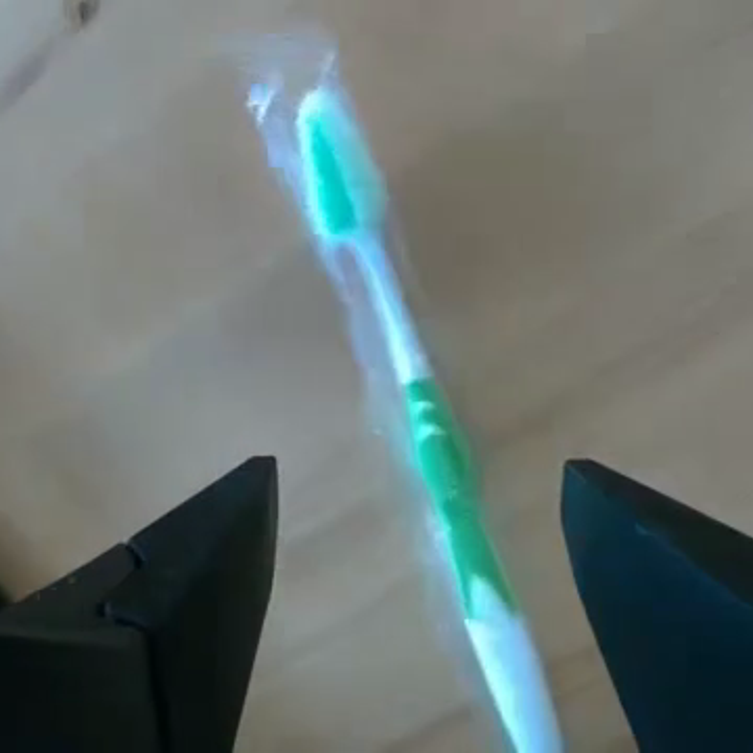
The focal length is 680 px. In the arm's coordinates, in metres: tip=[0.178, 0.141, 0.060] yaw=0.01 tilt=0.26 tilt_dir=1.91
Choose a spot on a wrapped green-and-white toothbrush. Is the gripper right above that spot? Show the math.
Wrapped green-and-white toothbrush: at (404, 398)
Where the gripper would land: (417, 433)
Gap right in the image ≈ -0.004 m
Gap up in the image ≈ 0.008 m
Image right, in the arm's axes = (cos(yaw), sin(yaw)) = (cos(0.01), sin(0.01)) = (1.000, 0.010)
Image up, in the arm's axes = (-sin(yaw), cos(yaw)) = (-0.010, 1.000)
Move = gap right × image right + gap up × image up = -0.004 × (1.000, 0.010) + 0.008 × (-0.010, 1.000) = (-0.004, 0.008) m
Goal = tip + move = (0.178, 0.141) + (-0.004, 0.008) = (0.174, 0.149) m
Distance to move = √((-0.004)² + 0.008²) = 0.009 m
Lined up (within 0.02 m)? 0.009 < 0.02, so yes
